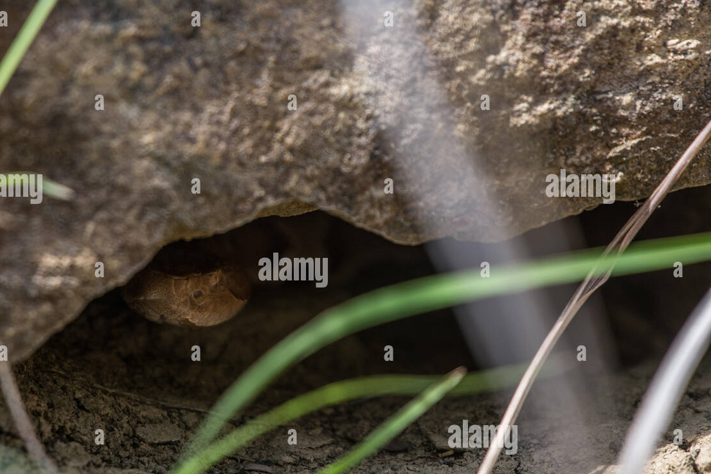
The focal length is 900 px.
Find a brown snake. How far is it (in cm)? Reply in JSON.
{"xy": [190, 285], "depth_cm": 24.6}
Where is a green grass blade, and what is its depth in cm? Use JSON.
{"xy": [301, 410], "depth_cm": 16.2}
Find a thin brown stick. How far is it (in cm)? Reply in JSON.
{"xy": [4, 384], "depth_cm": 19.5}
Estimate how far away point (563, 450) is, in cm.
22.6
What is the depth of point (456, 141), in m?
0.20
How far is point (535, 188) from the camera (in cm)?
20.5
